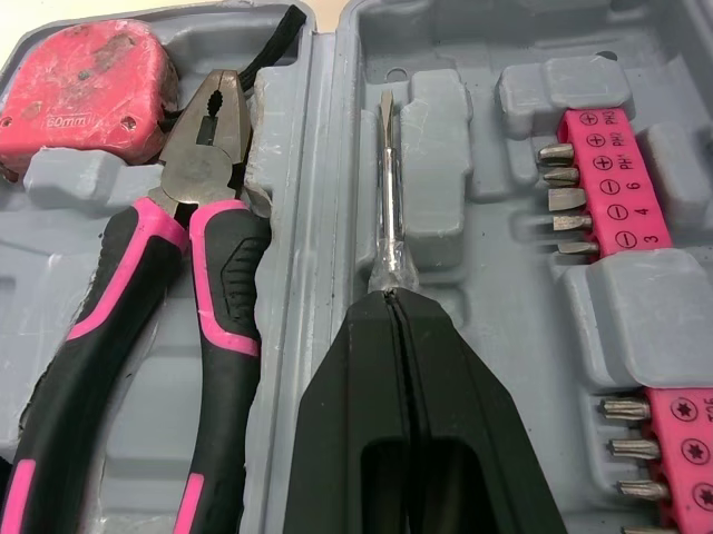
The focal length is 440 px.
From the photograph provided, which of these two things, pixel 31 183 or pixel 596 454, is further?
pixel 31 183

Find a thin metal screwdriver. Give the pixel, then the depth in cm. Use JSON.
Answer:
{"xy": [386, 188], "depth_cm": 12.3}

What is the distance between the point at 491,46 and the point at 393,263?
100 mm

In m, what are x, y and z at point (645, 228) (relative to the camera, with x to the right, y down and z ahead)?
(0.071, -0.009, 0.106)

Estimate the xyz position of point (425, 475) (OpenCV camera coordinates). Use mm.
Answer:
(10, 30, 61)

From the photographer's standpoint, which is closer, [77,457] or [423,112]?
[77,457]

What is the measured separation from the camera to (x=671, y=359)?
0.090m

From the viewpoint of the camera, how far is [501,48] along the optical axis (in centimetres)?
15.6

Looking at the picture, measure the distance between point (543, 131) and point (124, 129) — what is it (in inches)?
5.35

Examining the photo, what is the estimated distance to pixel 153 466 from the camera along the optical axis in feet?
0.348

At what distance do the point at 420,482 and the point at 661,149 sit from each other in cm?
11.0

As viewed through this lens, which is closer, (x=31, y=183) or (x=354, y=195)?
(x=354, y=195)

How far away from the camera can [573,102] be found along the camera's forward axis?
4.95 inches

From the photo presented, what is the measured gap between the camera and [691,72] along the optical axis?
0.439ft

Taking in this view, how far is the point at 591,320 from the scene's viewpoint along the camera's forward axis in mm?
100

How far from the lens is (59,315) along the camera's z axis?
0.124m

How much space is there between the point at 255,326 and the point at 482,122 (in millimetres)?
92

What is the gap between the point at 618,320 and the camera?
0.096 meters
